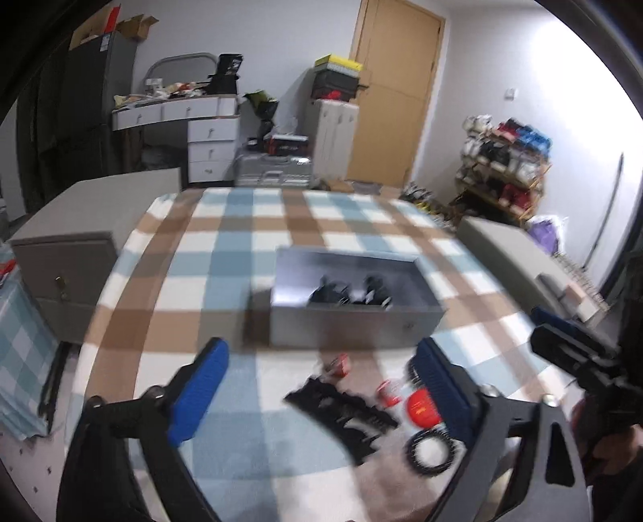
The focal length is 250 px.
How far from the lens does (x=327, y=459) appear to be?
0.524 feet

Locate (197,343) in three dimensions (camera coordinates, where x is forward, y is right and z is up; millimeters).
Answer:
(227, -128, -71)

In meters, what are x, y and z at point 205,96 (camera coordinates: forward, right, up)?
(1.153, -0.746, 1.148)

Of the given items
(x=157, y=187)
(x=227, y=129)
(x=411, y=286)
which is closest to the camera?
(x=411, y=286)

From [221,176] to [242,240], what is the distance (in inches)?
57.00

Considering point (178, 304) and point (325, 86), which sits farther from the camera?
point (325, 86)

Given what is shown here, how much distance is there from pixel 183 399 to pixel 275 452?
0.140 metres

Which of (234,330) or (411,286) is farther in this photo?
(411,286)

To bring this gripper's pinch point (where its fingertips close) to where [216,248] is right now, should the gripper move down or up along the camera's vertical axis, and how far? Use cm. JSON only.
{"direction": "up", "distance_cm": 7.6}

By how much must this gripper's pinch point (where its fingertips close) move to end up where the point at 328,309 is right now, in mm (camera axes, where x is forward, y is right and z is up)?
(82, 6, 4)

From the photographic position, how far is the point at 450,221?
1.714 metres

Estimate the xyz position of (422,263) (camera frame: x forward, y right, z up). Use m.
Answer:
(0.427, 0.185, 0.020)

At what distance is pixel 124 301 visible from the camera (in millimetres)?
241

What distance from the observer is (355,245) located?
0.436 meters

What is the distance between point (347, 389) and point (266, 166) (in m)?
1.428

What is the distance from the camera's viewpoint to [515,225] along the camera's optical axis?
1207 mm

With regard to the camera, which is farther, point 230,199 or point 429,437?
point 230,199

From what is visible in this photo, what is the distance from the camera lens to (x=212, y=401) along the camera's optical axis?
0.182m

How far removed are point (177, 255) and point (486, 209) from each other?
71.22 inches

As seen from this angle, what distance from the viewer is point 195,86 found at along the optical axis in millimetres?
1213

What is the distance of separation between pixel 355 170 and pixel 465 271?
2.089 metres

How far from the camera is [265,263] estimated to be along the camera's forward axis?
35.2 cm

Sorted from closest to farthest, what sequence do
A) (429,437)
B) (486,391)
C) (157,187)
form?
(486,391), (429,437), (157,187)

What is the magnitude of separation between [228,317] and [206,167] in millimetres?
1614

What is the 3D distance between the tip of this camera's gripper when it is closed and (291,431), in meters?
0.110

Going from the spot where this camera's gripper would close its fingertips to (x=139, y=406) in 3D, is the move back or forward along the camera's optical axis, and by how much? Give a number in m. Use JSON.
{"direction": "back", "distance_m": 0.076}

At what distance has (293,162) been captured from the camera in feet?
4.569
